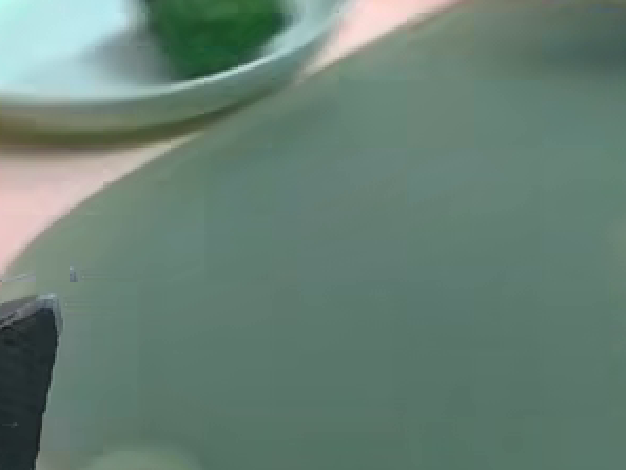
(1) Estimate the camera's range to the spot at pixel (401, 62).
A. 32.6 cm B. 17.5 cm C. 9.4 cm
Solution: A. 32.6 cm
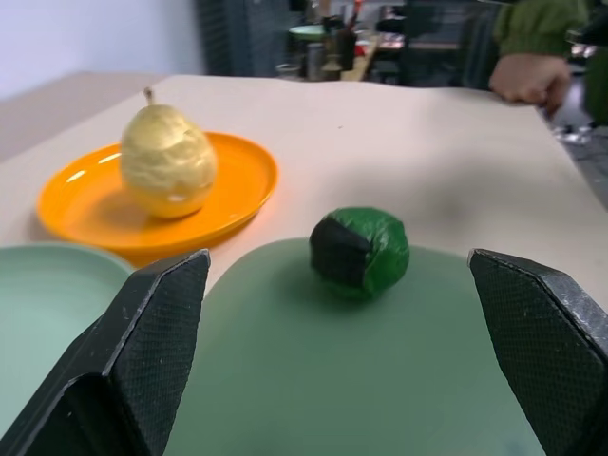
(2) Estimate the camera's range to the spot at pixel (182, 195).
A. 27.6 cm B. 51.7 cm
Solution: A. 27.6 cm
